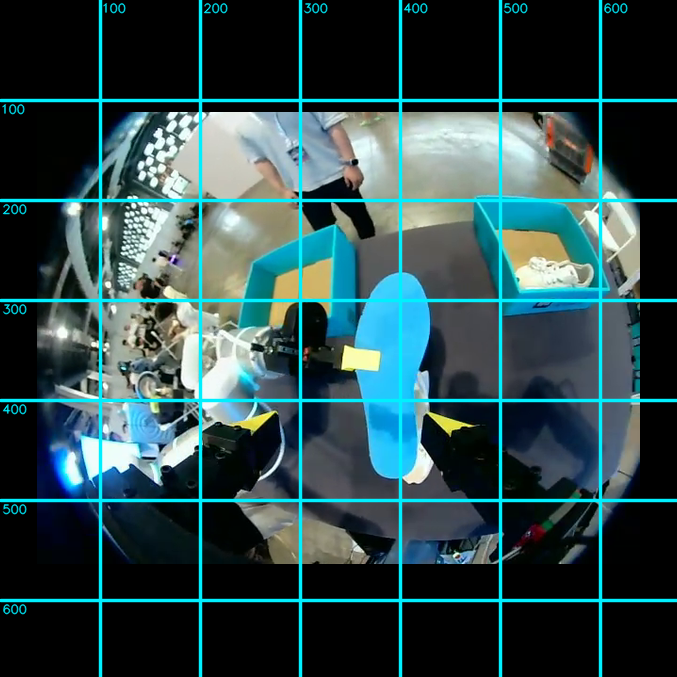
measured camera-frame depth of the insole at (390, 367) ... 0.21 m
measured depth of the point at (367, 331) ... 0.24 m
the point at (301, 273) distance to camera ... 0.70 m
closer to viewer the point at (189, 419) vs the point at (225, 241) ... the point at (189, 419)
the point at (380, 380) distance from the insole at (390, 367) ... 0.02 m
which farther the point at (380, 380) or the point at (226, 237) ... the point at (226, 237)
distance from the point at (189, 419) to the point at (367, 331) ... 3.38 m
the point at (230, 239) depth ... 2.96 m
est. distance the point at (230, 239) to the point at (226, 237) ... 0.32 m
